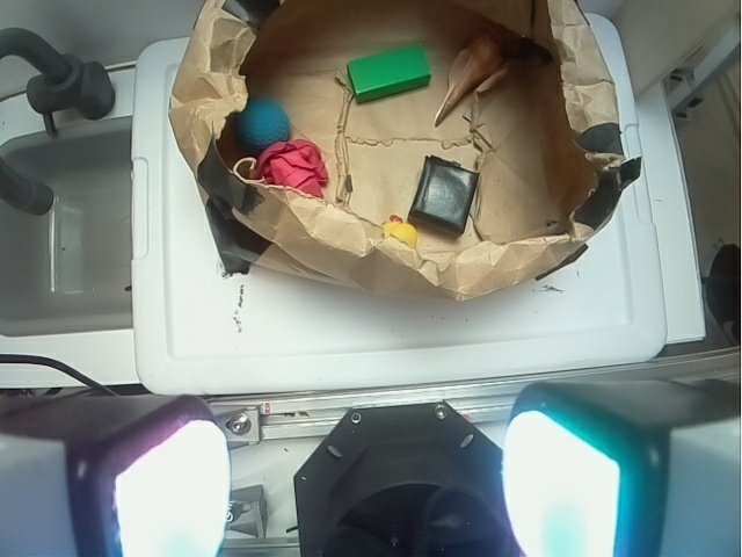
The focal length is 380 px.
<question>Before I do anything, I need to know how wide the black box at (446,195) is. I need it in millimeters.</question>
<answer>The true width of the black box at (446,195) is 41 mm.</answer>
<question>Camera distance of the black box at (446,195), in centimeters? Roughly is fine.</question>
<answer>Measured from the camera, the black box at (446,195) is 27 cm away.</answer>
